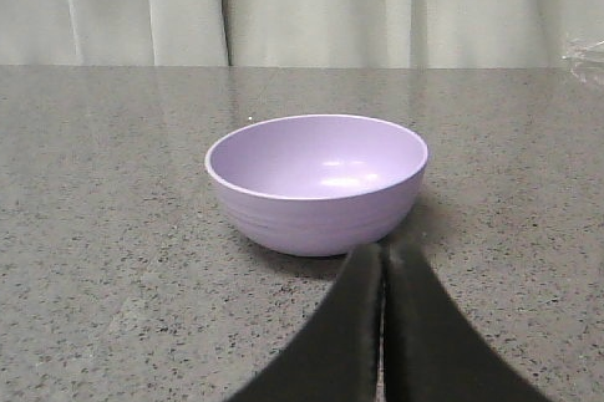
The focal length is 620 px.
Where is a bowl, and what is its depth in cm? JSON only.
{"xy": [316, 182], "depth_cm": 42.6}
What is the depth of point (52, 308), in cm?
32.6
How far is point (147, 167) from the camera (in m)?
0.499
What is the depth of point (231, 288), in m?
0.341
